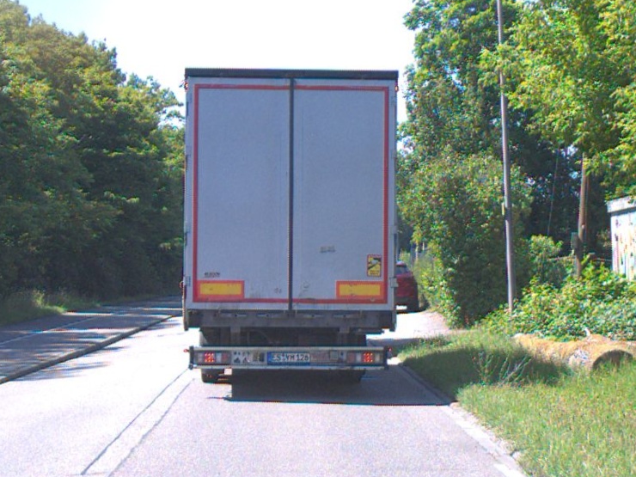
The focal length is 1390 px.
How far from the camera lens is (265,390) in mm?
17596

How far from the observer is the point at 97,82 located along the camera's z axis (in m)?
70.5

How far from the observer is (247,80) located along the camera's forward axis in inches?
633

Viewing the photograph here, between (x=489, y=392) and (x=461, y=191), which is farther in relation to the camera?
(x=461, y=191)

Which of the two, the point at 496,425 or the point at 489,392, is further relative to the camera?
the point at 489,392

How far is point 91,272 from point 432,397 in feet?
187

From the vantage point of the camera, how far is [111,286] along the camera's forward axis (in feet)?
239

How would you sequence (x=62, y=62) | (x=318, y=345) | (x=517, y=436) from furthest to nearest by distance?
(x=62, y=62) → (x=318, y=345) → (x=517, y=436)

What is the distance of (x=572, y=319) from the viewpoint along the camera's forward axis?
20.6 metres

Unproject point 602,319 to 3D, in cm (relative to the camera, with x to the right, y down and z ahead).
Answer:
(396, 107, 1936)

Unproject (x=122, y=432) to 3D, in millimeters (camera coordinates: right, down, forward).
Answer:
(-1859, 1765, 13158)

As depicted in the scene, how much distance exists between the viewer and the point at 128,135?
6838cm

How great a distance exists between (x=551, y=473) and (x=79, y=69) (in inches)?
2457

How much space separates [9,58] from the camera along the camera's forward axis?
4870cm

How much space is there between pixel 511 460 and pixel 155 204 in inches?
2724

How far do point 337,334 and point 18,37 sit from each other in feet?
145

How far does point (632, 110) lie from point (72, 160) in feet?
145

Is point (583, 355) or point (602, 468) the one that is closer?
point (602, 468)

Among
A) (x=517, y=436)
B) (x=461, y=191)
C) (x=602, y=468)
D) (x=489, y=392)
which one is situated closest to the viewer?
(x=602, y=468)

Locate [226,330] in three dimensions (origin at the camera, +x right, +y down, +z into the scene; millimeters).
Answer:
(-1130, 1073, 17018)

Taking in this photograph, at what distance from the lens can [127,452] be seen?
11.6 meters

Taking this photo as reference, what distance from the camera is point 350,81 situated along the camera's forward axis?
16.2 meters

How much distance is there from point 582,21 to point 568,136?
2.31 metres
